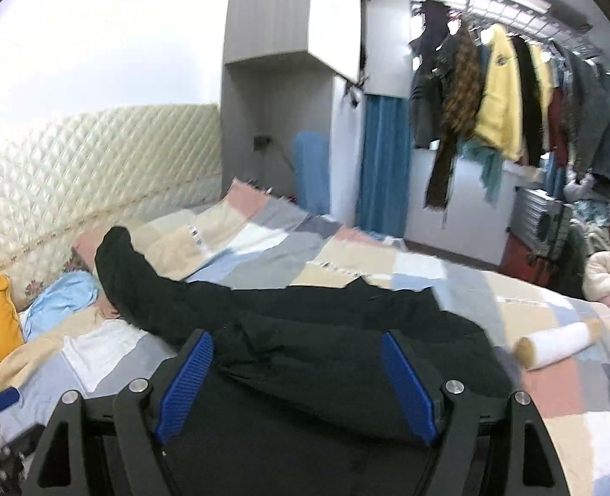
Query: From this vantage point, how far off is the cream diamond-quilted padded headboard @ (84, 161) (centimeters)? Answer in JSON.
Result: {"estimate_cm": 59.1}
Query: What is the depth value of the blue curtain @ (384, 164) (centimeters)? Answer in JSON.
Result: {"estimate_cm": 194.9}
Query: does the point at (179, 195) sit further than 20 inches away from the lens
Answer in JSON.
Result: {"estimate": true}
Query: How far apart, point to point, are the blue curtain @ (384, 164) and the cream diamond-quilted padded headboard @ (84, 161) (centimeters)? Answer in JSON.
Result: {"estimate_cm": 193.3}
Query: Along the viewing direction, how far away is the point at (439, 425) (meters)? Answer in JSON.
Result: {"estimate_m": 0.057}
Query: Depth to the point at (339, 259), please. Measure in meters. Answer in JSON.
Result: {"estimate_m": 0.773}
